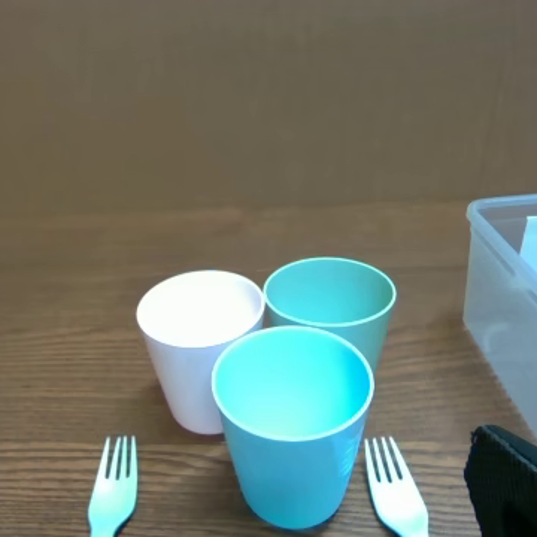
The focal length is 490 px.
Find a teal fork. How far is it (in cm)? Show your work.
Pixel: (115, 487)
Endpoints: (96, 482), (137, 492)
Size in pixels = √((137 - 96)² + (492 - 482)²) = 42 px
Actual size ≈ 2.5 cm
Distance from the camera = focal length · actual size / size in pixels = 490 · 2.5 / 42 = 29.2 cm
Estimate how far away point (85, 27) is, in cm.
52.3
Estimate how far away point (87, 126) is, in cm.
58.0
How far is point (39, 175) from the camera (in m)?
0.617
